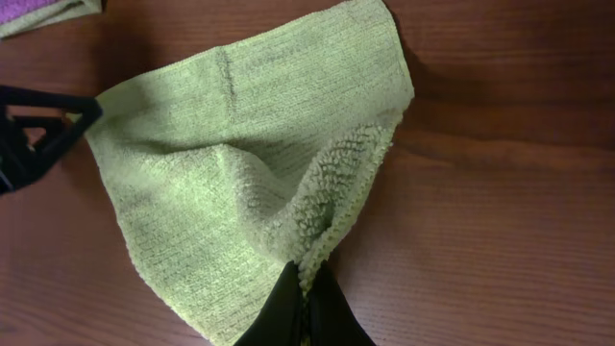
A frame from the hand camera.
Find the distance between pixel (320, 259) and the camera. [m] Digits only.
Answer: 0.088
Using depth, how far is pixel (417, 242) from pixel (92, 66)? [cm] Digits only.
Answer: 35.0
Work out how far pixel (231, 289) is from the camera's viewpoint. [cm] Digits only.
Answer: 24.2
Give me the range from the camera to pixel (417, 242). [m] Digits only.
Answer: 0.225
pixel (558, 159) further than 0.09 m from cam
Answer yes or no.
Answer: yes
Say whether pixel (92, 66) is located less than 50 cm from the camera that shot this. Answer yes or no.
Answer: yes
